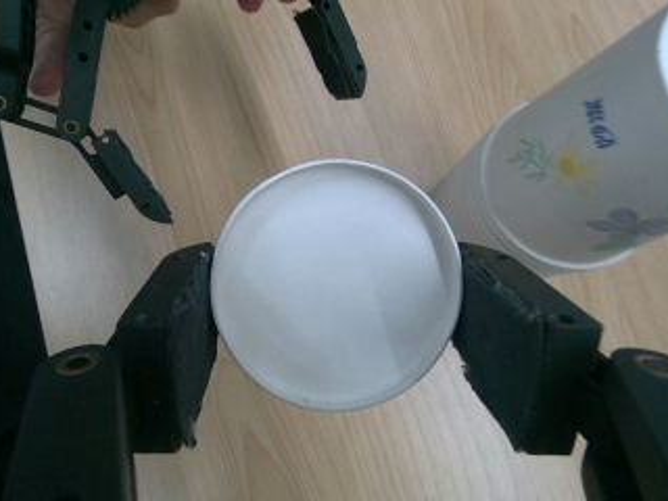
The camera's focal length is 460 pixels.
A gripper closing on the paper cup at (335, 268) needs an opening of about 50 mm.
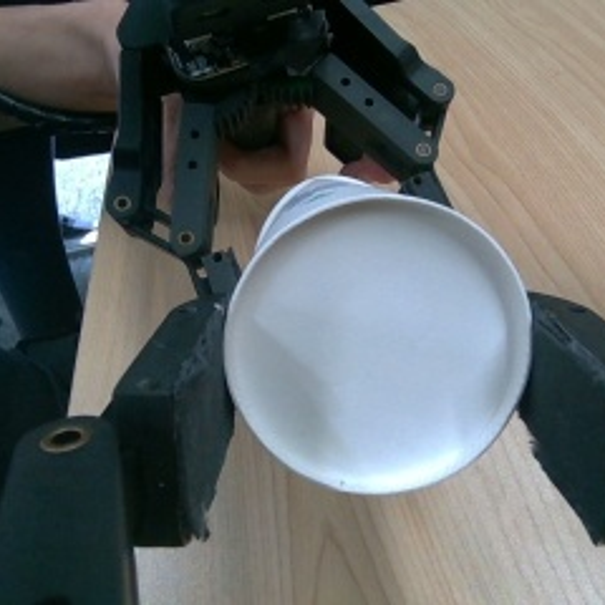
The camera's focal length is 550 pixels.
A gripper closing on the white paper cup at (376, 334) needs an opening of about 50 mm.
